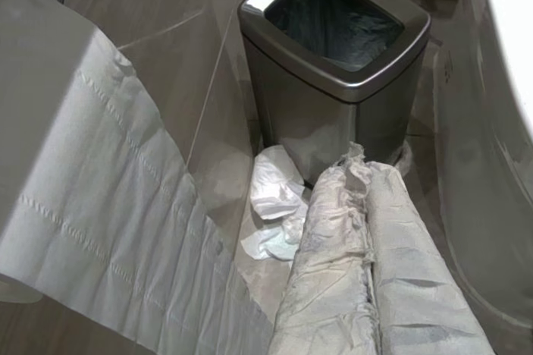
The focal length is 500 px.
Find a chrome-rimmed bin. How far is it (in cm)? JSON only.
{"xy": [334, 67], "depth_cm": 59.2}
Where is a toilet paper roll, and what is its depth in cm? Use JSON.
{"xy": [0, 150], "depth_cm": 15.5}
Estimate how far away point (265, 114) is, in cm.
77.5
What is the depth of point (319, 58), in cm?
59.7
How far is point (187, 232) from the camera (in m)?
0.297
